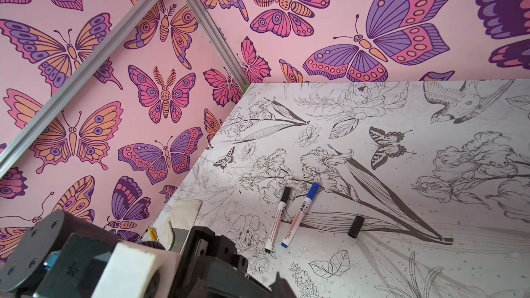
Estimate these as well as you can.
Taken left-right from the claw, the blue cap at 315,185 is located 16 centimetres right.
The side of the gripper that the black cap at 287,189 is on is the right.
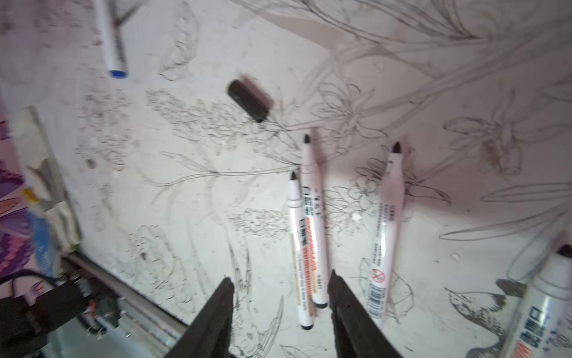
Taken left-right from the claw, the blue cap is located 17 centimetres left.
